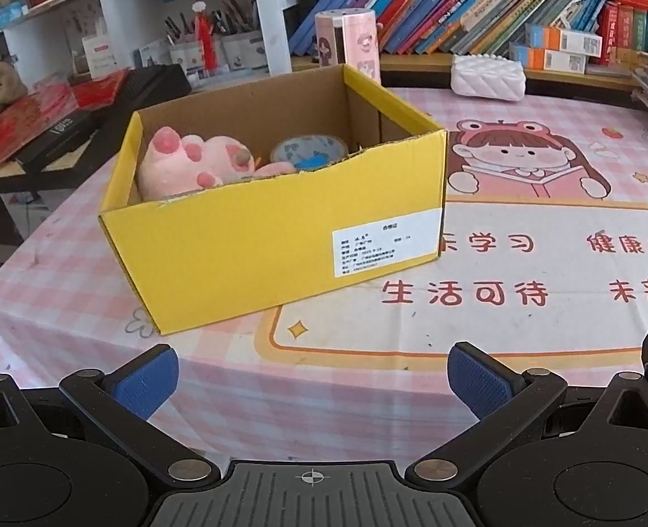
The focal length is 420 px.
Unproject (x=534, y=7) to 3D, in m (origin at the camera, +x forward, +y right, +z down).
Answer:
(0.595, 0.390, -0.464)

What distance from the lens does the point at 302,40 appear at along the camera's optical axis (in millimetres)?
725

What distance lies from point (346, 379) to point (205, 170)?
7.87 inches

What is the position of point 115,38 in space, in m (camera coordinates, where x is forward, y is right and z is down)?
(0.785, -0.484, -0.517)

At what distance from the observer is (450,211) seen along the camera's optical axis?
39.1 cm

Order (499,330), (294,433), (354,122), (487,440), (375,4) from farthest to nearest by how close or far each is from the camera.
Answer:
(375,4) → (354,122) → (294,433) → (499,330) → (487,440)

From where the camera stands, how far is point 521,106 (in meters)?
0.587

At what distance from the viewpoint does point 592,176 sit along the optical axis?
1.377ft

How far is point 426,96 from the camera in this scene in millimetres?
638

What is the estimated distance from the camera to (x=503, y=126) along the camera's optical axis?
532 mm

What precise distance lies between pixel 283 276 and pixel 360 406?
0.352ft

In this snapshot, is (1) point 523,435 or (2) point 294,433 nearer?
(1) point 523,435

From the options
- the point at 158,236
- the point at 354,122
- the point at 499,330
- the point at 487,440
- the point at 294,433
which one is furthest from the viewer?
the point at 354,122

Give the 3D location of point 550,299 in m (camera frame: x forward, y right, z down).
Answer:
(0.293, 0.177, 0.030)

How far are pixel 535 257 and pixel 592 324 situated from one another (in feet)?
0.274

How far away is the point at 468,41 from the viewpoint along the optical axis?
0.679m

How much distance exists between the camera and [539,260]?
1.072 feet

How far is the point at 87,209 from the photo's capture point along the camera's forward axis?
475 mm

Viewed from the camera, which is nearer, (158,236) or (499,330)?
(158,236)

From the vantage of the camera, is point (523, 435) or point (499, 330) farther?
point (499, 330)

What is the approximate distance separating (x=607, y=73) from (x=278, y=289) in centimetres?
74.1

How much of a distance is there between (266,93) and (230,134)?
0.195ft

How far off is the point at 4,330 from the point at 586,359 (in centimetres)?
55.7
